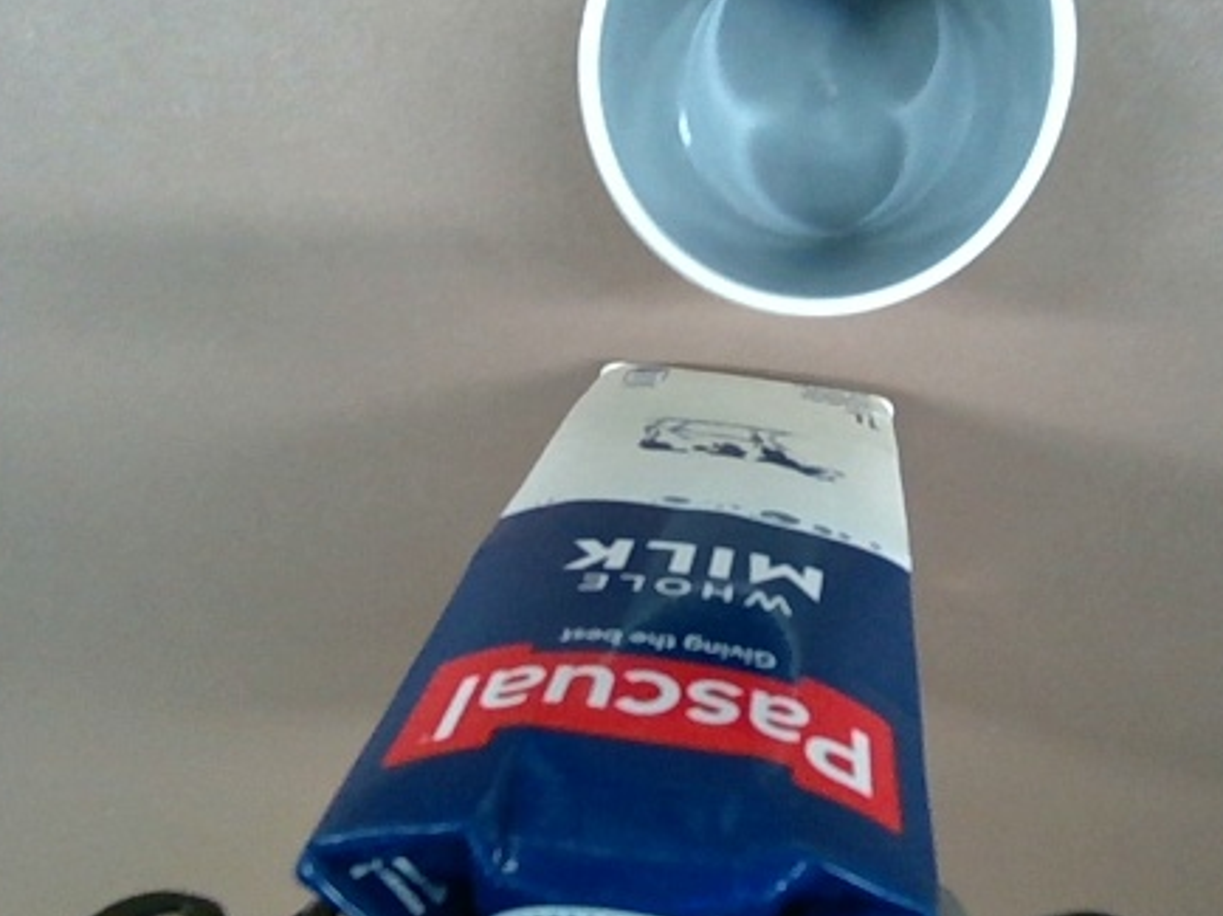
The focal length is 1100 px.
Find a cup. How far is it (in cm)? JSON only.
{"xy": [827, 29], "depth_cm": 26.7}
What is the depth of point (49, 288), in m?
0.305
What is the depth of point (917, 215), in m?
0.254
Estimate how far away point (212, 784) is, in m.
0.346
